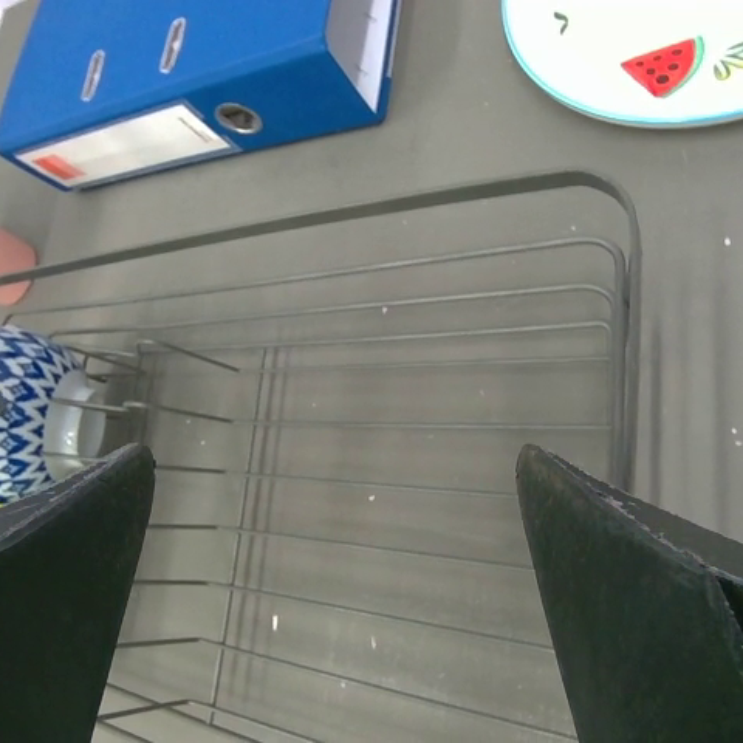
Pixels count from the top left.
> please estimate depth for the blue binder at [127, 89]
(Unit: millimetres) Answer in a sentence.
The blue binder at [127, 89] sits 398 millimeters from the camera.
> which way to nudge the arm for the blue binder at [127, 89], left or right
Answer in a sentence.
The side of the gripper that the blue binder at [127, 89] is on is the left.
